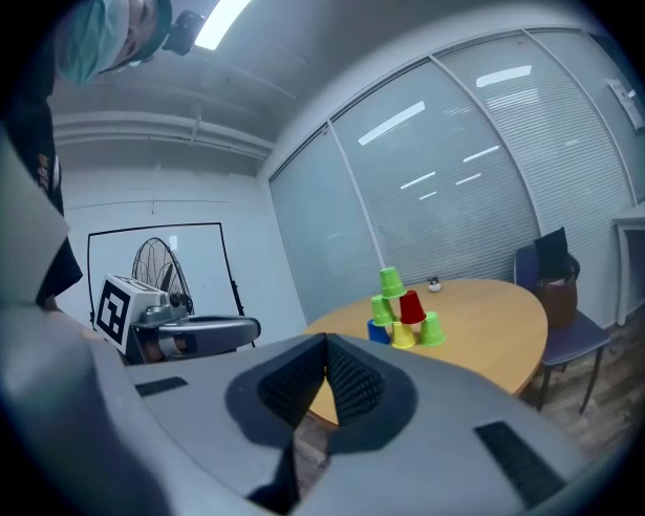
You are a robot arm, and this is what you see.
camera depth of point <205, 298>: 111.7cm
nearest pick (point <334, 115>, the cup pyramid at <403, 310>): the cup pyramid at <403, 310>
camera-to-point <217, 271> distance: 124.0cm
point <251, 201> range from camera: 187.7cm
which nearer point <240, 277> or point <449, 177>: point <449, 177>
